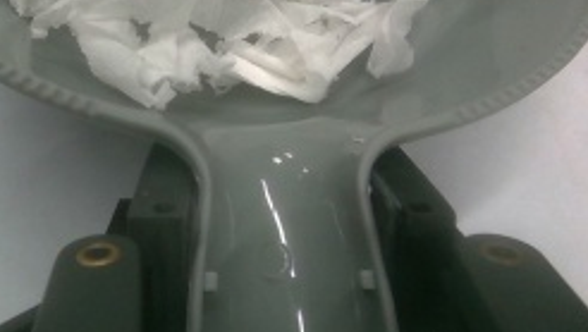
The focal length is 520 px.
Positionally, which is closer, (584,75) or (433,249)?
(433,249)

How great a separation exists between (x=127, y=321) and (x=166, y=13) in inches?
3.50

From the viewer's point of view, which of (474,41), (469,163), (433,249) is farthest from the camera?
(469,163)

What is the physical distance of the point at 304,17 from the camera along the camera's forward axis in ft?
0.441

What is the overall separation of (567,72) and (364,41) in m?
0.103

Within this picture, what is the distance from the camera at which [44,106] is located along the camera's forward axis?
0.138 meters

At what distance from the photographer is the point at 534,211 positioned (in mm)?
169

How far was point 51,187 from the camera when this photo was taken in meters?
0.130

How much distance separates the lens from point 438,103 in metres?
0.120

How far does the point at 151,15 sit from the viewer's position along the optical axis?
0.409 feet

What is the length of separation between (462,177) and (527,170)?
23 mm

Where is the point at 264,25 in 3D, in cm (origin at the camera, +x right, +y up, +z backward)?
(-0.8, 3.5, -12.9)

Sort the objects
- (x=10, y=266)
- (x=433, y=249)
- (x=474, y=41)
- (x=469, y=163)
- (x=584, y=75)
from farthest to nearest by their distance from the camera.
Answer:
(x=584, y=75) > (x=469, y=163) > (x=474, y=41) > (x=10, y=266) > (x=433, y=249)

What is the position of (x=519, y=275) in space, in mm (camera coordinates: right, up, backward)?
(28, -14, -72)

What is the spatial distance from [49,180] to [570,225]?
6.02 inches

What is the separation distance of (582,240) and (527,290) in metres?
0.115

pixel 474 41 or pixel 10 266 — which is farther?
pixel 474 41

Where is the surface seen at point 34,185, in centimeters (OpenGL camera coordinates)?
(-6.8, -0.5, -12.9)

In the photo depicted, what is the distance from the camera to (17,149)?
0.131 meters

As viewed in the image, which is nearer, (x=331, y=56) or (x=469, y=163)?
(x=331, y=56)

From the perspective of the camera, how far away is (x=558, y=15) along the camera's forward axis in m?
0.144

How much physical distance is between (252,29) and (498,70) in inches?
2.33

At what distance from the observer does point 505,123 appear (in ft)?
0.593
